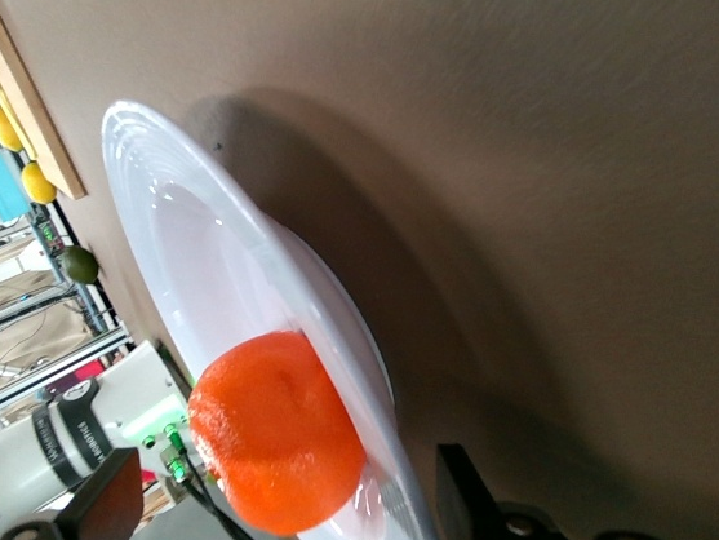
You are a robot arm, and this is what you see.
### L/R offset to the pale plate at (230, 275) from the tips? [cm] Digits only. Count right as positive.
-3.3

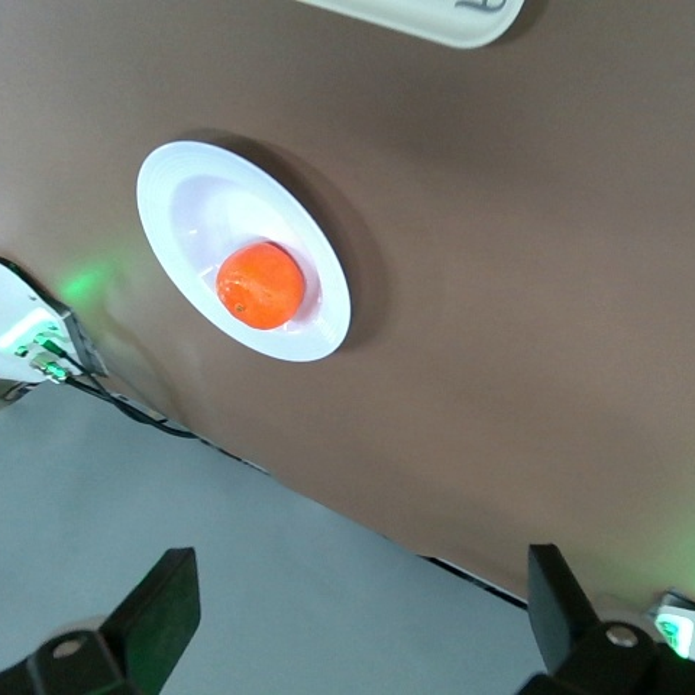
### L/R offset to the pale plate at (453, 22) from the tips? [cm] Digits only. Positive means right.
4.0

